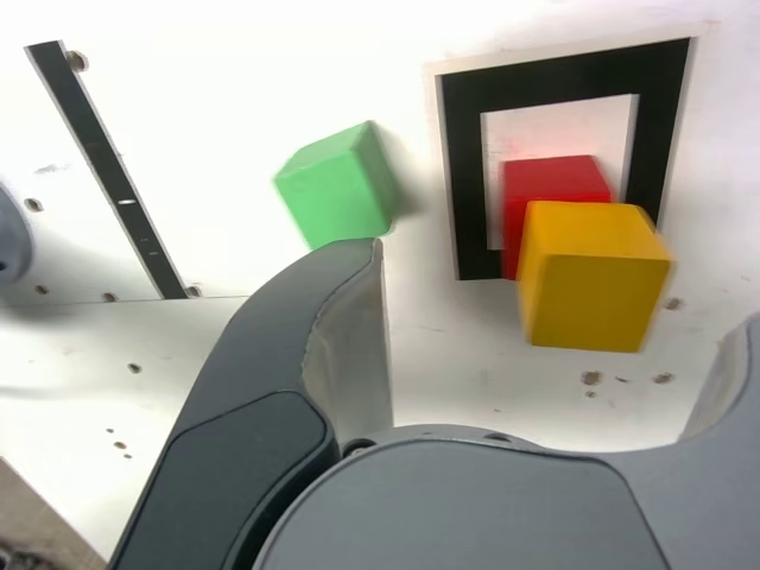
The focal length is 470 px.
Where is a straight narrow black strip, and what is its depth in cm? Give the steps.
Position in the image: (67, 92)
Edge pixels: (42, 44), (170, 299)
Span in the image = √((170 − 42)² + (299 − 44)²) = 285 px
Real span ≈ 14.9 cm
Depth = focal length × real span ÷ span in the image = 470 × 14.9 ÷ 285 = 24.6 cm
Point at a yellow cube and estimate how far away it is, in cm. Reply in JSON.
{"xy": [595, 260], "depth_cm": 14.8}
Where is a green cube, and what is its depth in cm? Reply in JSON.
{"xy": [336, 187], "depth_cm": 19.1}
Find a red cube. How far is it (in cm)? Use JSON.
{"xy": [563, 178], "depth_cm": 19.0}
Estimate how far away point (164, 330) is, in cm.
31.8
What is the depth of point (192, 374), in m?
0.341
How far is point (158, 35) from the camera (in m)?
0.206
